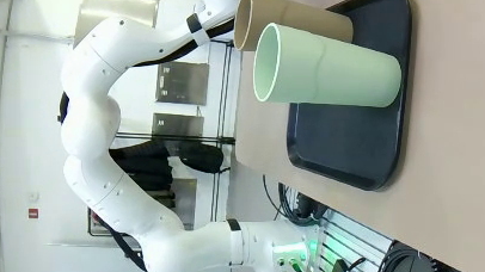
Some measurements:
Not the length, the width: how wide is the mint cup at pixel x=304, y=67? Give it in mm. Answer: Around 72 mm.
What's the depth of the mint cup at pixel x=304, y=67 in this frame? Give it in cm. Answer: Around 43 cm.
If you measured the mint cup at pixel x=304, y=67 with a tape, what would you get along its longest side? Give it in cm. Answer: Around 17 cm.
